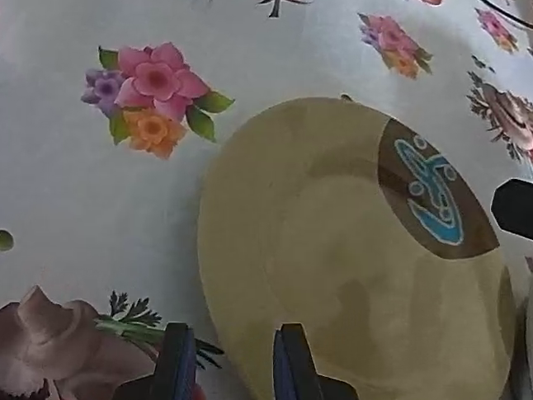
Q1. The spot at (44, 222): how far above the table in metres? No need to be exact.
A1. 0.00 m

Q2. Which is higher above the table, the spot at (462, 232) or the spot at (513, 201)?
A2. the spot at (513, 201)

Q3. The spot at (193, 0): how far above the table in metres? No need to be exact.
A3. 0.00 m

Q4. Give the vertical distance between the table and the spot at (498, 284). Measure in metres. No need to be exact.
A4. 0.02 m

